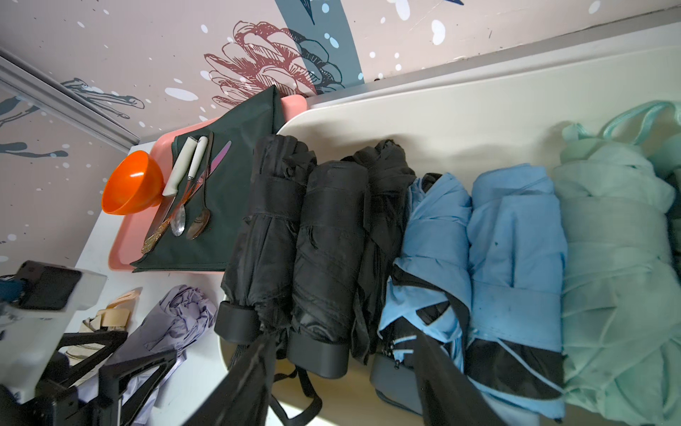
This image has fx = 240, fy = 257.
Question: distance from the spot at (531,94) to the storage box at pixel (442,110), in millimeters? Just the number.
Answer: 69

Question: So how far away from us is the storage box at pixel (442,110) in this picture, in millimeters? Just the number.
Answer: 230

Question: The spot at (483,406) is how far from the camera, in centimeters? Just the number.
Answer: 6

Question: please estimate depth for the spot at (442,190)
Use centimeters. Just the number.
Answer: 20

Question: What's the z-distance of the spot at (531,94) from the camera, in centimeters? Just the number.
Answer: 20

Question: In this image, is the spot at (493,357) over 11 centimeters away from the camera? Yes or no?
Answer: Yes.

